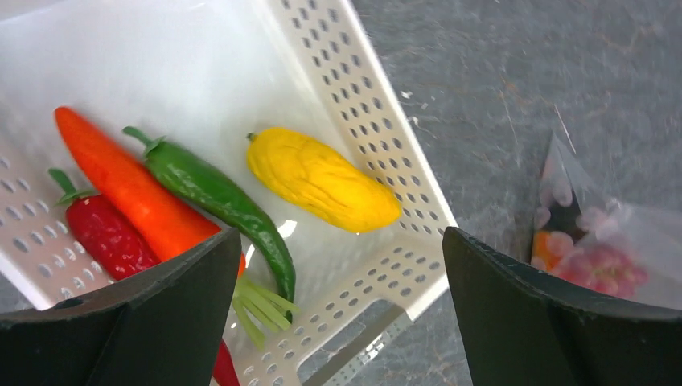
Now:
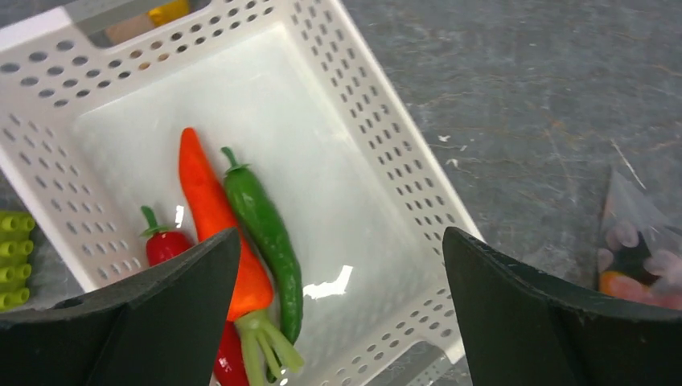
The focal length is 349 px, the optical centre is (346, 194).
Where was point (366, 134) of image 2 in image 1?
[330, 86]
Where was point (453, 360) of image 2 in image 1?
[412, 317]
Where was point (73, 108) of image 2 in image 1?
out of view
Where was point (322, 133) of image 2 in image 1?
[280, 81]
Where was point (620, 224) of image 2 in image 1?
[556, 185]
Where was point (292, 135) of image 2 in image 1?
[246, 81]
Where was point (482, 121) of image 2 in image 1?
[444, 78]
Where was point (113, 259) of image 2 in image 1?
[32, 225]
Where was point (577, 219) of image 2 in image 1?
[519, 179]
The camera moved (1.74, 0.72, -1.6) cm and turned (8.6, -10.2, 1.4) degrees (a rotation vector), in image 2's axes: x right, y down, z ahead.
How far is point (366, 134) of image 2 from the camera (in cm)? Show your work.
Same point in image 1: (330, 86)
Lens distortion: small
Corrected for the turn = (330, 86) rotated by (-8.6, 10.2, -1.4) degrees = (390, 140)
Parallax in x = 390 - 366 = 24 px
Pixels from centre = 390 - 346 = 44 px
Depth = (focal length * move right - pixels from centre * move ahead) / parallax = (349 * 1.74 - 44 * (-1.6)) / 24 = (607.26 - (-70.4)) / 24 = 677.66 / 24 = 28.2 cm
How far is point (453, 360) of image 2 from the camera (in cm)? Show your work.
Same point in image 1: (412, 317)
Lens distortion: small
Corrected for the turn = (412, 317) rotated by (-8.6, 10.2, -1.4) degrees = (491, 386)
Parallax in x = 491 - 453 = 38 px
Pixels from centre = 491 - 346 = 145 px
Depth = (focal length * move right - pixels from centre * move ahead) / parallax = (349 * 1.74 - 145 * (-1.6)) / 38 = (607.26 - (-232)) / 38 = 839.26 / 38 = 22.1 cm
